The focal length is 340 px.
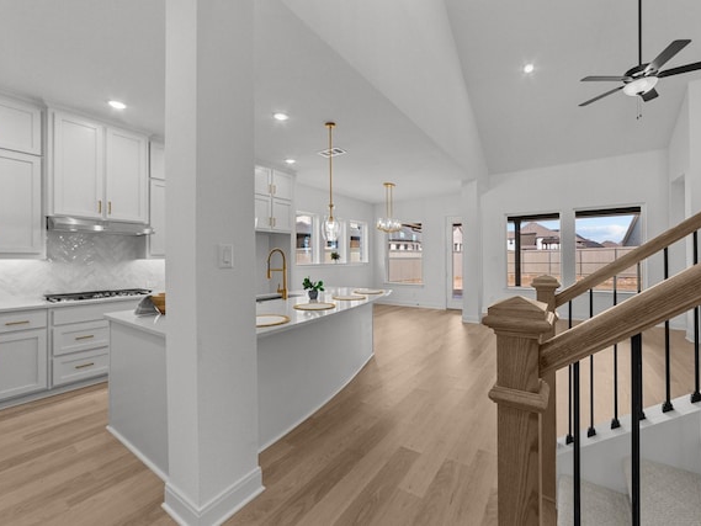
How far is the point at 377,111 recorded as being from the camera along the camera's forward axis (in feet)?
10.6

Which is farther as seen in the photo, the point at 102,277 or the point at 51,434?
the point at 102,277

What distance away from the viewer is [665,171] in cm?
526

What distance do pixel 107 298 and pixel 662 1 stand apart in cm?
650

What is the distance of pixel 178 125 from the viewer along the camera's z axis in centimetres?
158

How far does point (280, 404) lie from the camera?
2.32 meters

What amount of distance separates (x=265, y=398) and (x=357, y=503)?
84 centimetres

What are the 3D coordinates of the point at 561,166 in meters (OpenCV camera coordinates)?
(3.83, -1.75, 6.06)

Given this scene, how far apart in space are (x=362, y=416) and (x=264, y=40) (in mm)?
2712

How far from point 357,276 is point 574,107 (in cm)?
506

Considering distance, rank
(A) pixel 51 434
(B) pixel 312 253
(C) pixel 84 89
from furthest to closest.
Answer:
(B) pixel 312 253
(C) pixel 84 89
(A) pixel 51 434

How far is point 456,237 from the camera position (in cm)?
785

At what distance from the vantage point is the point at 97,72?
2.66m

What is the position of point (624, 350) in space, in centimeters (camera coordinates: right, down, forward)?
(349, 111, 423)

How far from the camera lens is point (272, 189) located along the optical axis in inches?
199

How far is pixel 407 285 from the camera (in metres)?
8.06

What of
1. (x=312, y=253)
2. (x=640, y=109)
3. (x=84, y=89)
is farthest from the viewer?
(x=312, y=253)

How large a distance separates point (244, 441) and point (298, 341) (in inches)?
33.6

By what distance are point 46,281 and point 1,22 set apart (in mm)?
2267

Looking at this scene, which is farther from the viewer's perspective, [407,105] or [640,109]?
[640,109]

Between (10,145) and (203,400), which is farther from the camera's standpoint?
(10,145)

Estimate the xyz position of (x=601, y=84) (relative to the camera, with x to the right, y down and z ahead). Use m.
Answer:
(3.42, -2.43, 4.53)

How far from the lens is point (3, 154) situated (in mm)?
2972
